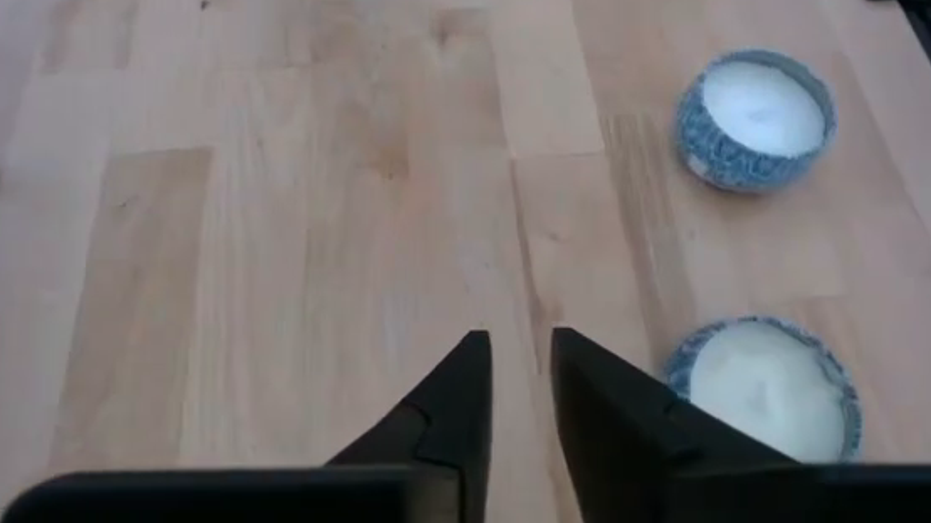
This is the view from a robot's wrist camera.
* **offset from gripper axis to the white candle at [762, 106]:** right 4.6 inches, up 1.4 inches
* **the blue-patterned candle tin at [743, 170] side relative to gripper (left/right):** right
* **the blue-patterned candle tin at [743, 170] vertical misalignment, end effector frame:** up 0.4 inches
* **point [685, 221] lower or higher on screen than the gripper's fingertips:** higher
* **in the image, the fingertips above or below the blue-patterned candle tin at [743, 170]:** below
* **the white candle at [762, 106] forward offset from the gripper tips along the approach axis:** 5.7 inches
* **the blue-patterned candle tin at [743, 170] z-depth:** 9.1 inches
